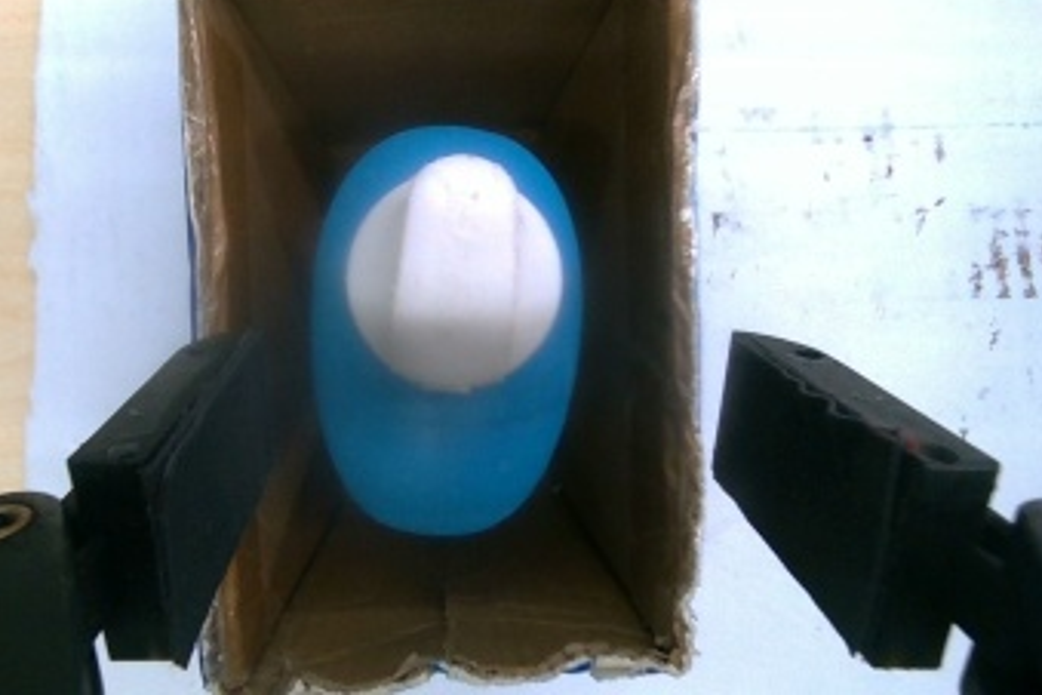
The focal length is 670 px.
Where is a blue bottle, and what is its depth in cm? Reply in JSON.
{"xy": [447, 266], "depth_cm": 9.2}
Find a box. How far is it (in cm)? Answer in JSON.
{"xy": [342, 50], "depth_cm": 18.3}
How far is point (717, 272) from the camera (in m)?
0.29
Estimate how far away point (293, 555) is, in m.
0.18
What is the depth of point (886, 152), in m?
0.29
